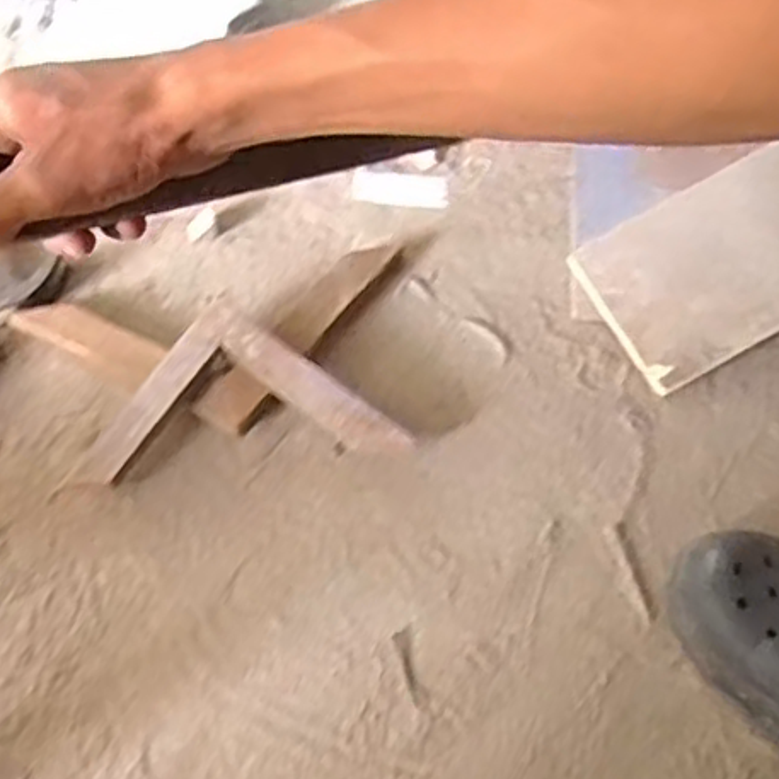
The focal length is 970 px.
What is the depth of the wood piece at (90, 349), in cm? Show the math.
Opposite edges: (18, 310), (144, 380)
True size ≈ 12.2 cm
Apparent size = √((144 − 18)² + (380 − 310)²) = 144 px
Distance = focal length × true size ÷ apparent size = 970 × 12.2 ÷ 144 = 82.2 cm
